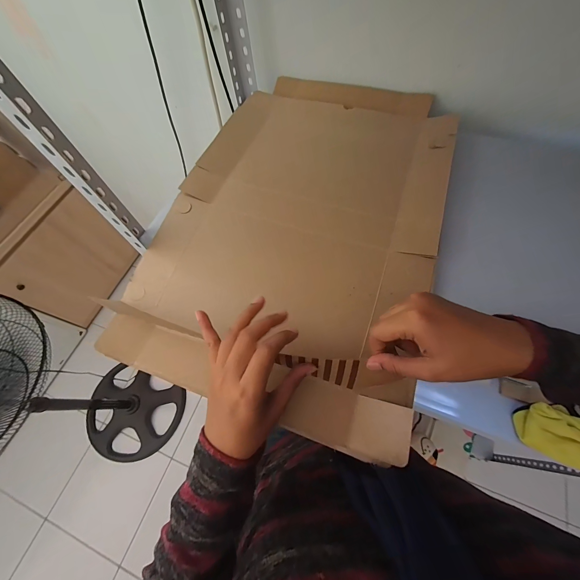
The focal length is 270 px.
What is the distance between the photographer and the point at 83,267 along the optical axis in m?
1.356

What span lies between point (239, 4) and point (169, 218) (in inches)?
14.68

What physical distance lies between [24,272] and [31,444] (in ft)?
3.233

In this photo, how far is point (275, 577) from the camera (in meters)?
0.182

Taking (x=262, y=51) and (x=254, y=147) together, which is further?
(x=262, y=51)

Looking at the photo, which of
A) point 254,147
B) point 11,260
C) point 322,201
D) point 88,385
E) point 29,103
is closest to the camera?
point 29,103

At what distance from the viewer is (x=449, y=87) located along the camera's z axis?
49.9 centimetres

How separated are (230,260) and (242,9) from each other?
0.426m

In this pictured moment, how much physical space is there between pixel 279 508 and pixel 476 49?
0.708 meters

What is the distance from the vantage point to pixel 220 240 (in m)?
0.384

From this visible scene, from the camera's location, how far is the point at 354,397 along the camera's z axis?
0.965ft

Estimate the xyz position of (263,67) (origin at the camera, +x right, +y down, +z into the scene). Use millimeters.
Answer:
(-53, -443, 529)

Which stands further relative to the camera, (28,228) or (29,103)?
(28,228)

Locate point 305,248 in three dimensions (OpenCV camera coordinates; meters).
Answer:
(0.021, -0.058, 0.371)

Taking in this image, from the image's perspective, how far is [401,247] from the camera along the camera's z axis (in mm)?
347

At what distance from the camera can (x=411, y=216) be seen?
36.6cm

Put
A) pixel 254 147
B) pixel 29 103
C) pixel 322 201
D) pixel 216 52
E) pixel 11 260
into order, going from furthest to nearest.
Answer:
pixel 11 260 > pixel 216 52 > pixel 254 147 > pixel 322 201 > pixel 29 103

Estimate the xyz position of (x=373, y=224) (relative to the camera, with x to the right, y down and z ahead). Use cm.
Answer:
(11.8, -9.2, 37.5)

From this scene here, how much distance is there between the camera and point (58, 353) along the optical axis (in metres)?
1.295

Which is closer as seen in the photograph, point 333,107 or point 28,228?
point 333,107

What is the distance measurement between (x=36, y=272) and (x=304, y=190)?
1370mm

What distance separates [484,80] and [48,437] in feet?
7.680

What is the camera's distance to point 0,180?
3.779 feet
